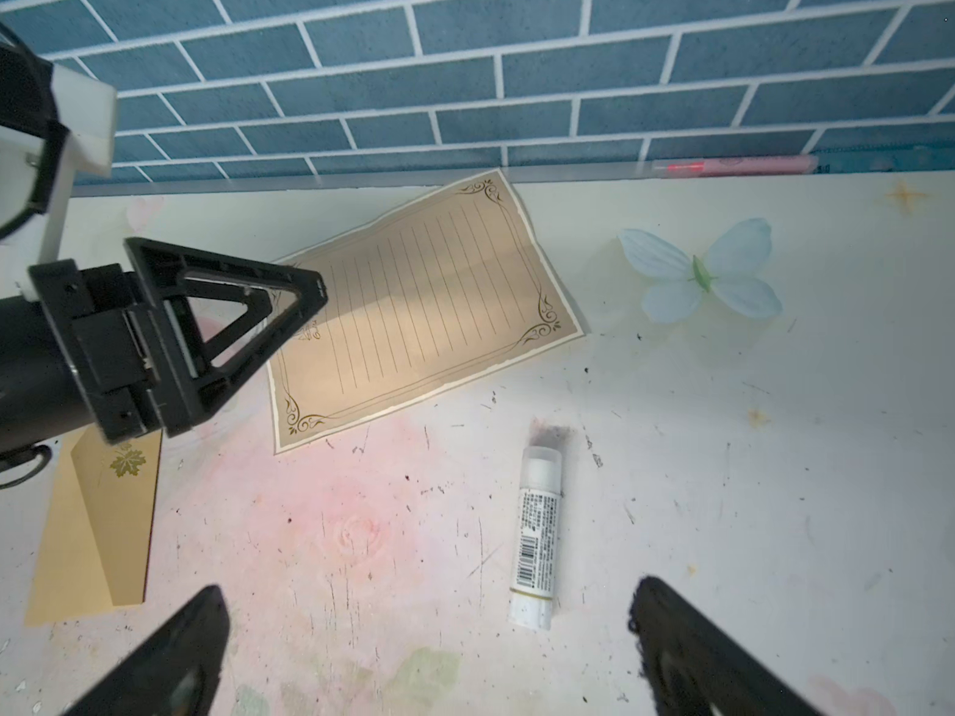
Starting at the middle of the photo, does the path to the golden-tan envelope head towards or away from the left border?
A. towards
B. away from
A
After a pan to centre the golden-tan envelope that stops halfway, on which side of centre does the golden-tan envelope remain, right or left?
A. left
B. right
A
